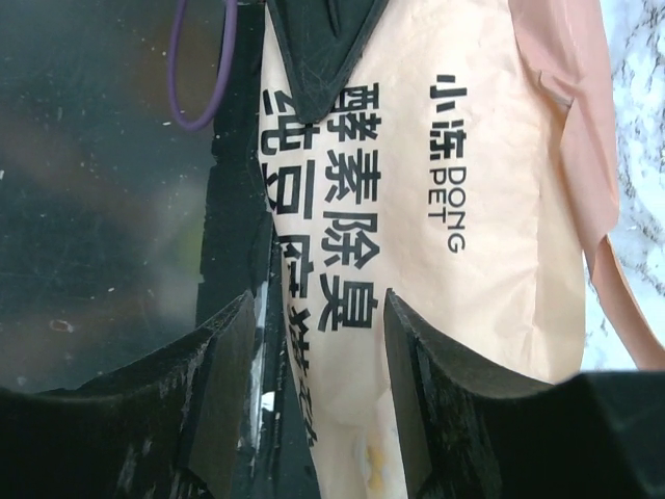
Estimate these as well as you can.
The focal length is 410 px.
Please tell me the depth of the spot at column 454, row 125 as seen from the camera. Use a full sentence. Along the camera's viewing axis, the spot at column 454, row 125 is 15.4 centimetres out.
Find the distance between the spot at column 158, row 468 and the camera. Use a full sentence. Measured from the camera, the spot at column 158, row 468 is 6.9 centimetres away.
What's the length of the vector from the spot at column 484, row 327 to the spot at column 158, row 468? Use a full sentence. The distance of the spot at column 484, row 327 from the spot at column 158, row 468 is about 12.3 centimetres.
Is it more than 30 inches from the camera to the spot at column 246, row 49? No
